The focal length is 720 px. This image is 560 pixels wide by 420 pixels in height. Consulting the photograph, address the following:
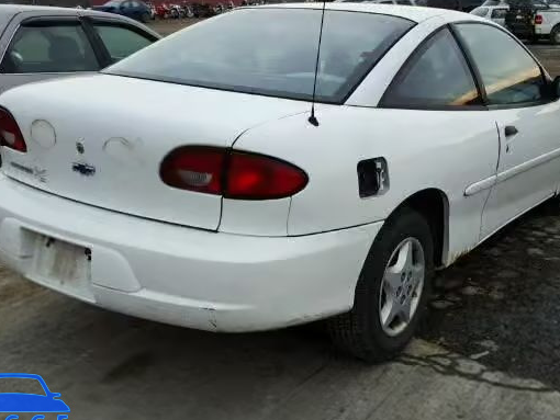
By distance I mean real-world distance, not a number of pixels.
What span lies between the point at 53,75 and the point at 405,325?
3314mm

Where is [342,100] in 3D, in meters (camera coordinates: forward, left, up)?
(2.82, -0.24, 0.43)

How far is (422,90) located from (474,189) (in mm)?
561

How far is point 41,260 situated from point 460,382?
5.67 ft

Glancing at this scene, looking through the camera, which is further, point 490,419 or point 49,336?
point 49,336

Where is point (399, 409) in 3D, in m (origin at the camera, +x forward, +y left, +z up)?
(2.73, -0.45, -0.76)

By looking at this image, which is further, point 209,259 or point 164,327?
point 164,327

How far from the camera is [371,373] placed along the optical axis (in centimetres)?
299

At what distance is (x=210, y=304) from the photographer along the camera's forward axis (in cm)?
241

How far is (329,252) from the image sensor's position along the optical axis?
2526 mm

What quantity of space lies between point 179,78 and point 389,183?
105 cm

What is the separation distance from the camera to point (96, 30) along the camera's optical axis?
18.3 feet

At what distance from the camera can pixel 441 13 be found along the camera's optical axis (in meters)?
3.60

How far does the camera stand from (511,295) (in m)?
3.73

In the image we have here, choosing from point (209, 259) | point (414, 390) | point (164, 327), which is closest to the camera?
point (209, 259)

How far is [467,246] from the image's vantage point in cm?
350

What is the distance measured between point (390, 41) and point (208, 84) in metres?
0.84

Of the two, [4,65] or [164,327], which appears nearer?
[164,327]

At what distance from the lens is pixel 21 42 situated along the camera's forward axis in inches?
198

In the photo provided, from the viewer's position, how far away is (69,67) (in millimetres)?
5327

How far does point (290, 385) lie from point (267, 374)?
0.13 metres

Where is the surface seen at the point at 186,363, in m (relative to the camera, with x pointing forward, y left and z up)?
(3.09, 0.40, -0.66)

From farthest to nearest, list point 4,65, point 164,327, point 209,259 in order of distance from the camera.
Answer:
point 4,65, point 164,327, point 209,259
